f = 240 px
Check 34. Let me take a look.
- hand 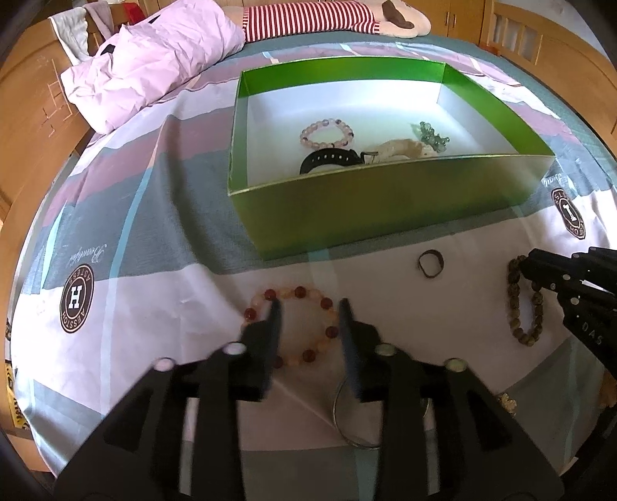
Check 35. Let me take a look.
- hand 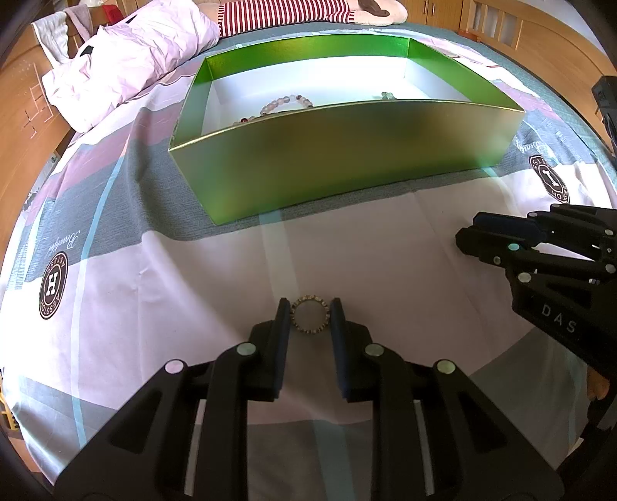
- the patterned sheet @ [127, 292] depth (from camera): 138 millimetres.
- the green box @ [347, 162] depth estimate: 140 millimetres.
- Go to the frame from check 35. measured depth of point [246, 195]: 143 millimetres.
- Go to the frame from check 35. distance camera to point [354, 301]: 129 millimetres.
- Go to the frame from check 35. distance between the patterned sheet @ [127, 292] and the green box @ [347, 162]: 182 millimetres.
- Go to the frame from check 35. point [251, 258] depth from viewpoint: 147 millimetres.
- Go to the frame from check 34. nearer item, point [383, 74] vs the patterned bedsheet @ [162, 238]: The patterned bedsheet @ [162, 238].
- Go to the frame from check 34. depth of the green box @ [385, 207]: 140 millimetres.
